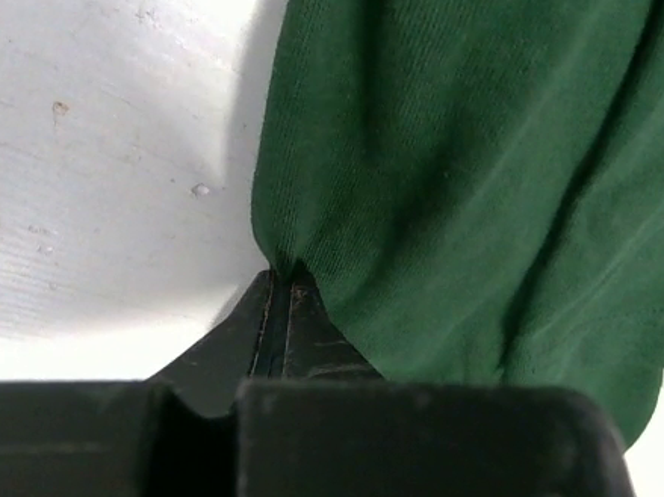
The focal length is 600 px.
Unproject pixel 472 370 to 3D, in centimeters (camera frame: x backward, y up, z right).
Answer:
(-19.4, -3.9, 4.5)

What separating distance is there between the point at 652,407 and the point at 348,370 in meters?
0.202

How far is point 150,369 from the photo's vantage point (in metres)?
0.178

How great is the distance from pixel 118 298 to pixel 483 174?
0.094 m

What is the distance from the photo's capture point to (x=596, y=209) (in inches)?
5.90

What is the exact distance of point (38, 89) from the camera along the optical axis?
0.338 ft

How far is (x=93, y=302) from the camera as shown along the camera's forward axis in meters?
0.150

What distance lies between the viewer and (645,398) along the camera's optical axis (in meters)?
0.235

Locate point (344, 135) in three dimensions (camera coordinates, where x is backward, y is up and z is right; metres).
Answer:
(-0.124, 0.024, 0.002)

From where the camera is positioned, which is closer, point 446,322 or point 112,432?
point 112,432

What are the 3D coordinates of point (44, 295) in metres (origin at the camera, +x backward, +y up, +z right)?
(-0.144, -0.012, -0.071)

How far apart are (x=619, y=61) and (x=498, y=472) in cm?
11.6

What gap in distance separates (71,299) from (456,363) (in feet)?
0.378

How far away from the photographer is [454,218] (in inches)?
5.29

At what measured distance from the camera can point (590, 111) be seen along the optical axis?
131 millimetres

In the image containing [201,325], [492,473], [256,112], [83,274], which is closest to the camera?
[492,473]

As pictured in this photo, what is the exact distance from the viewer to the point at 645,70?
0.124 m

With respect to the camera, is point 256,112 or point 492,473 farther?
point 256,112

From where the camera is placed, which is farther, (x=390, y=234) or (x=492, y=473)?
(x=390, y=234)

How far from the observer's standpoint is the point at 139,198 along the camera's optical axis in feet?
0.418

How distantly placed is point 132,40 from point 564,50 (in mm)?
80

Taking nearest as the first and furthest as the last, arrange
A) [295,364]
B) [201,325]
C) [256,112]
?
[295,364]
[256,112]
[201,325]

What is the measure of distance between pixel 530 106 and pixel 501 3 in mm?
22
